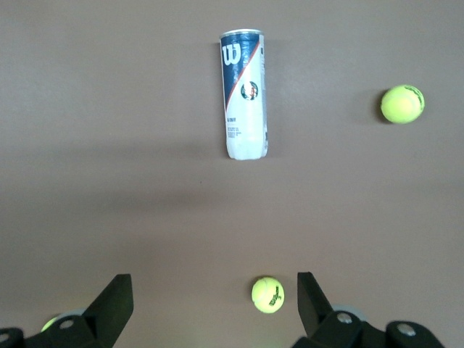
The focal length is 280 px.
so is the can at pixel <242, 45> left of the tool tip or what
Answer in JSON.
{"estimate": false}
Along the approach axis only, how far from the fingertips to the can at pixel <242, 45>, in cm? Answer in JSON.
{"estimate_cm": 30.5}
